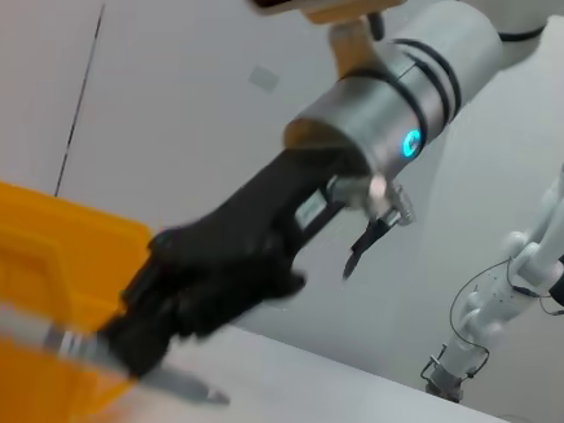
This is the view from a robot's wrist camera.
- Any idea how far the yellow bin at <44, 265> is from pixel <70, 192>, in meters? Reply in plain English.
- I get 0.446 metres.
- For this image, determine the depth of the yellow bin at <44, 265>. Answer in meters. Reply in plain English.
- 0.422 metres, roughly.
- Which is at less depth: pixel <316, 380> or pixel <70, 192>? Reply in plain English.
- That's pixel <316, 380>.
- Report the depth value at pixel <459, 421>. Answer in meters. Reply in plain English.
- 0.720 metres.
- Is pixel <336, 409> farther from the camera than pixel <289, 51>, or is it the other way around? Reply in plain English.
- Pixel <289, 51>, it's more distant.
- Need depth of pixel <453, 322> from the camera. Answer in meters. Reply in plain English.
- I'd estimate 2.067 metres.
